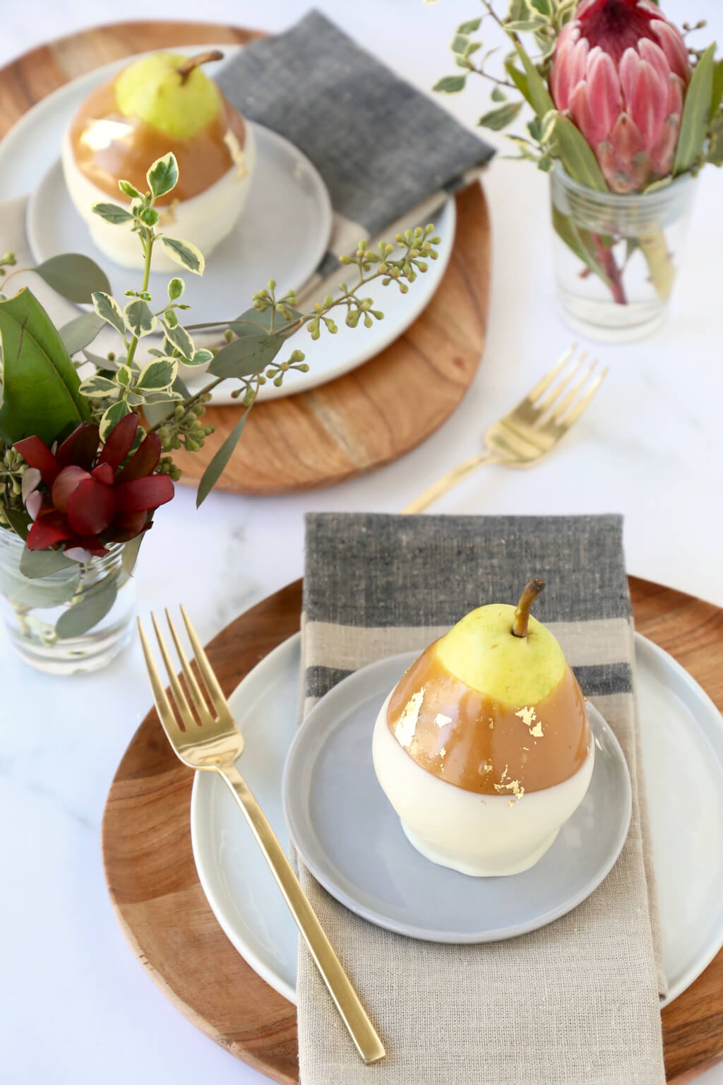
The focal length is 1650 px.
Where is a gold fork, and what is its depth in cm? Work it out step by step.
Position in the image: (219, 756)
Edge pixels: (151, 617), (375, 1059)
Span in the image = √((375 − 151)² + (1059 − 617)²) = 496 px
True span ≈ 21.2 cm
Distance = focal length × true span ÷ span in the image = 1650 × 21.2 ÷ 496 = 70.5 cm
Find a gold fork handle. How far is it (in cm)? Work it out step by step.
Position in the image: (308, 921)
Edge pixels: (230, 765), (375, 1060)
Span in the image = √((375 − 230)² + (1060 − 765)²) = 329 px
True span ≈ 12.7 cm
Distance = focal length × true span ÷ span in the image = 1650 × 12.7 ÷ 329 = 63.7 cm
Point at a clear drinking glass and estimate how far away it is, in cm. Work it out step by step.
Position in the image: (617, 254)
Edge pixels: (608, 341), (625, 196)
Span in the image = √((625 − 608)² + (341 − 196)²) = 146 px
True span ≈ 7.9 cm
Distance = focal length × true span ÷ span in the image = 1650 × 7.9 ÷ 146 = 89.3 cm
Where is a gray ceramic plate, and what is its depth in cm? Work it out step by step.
Position in the image: (392, 864)
Edge pixels: (282, 783), (597, 884)
Span in the image = √((597 − 282)² + (884 − 783)²) = 331 px
True span ≈ 13.3 cm
Distance = focal length × true span ÷ span in the image = 1650 × 13.3 ÷ 331 = 66.3 cm
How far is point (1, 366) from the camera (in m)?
0.630
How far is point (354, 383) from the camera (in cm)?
88.9
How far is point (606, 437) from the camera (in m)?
0.890
